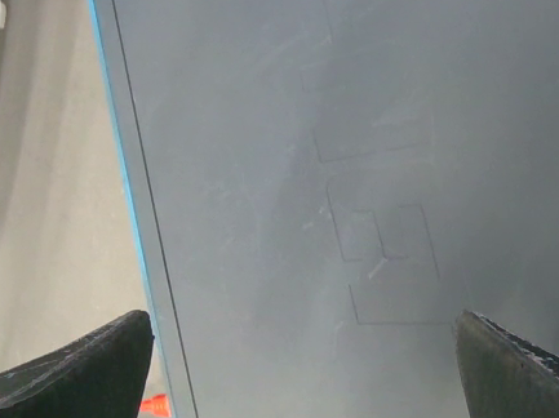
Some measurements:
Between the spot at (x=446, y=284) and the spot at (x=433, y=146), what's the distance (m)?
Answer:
The distance is about 0.05 meters.
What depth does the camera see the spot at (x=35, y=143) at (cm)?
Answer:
Roughly 42 centimeters from the viewpoint.
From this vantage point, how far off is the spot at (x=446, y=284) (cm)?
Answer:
Looks like 18 centimeters.
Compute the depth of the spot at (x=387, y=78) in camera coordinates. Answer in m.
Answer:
Close to 0.20 meters.
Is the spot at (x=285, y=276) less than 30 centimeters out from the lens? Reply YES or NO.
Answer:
YES
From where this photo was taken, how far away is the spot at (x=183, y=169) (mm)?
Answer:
Depth: 262 millimeters.
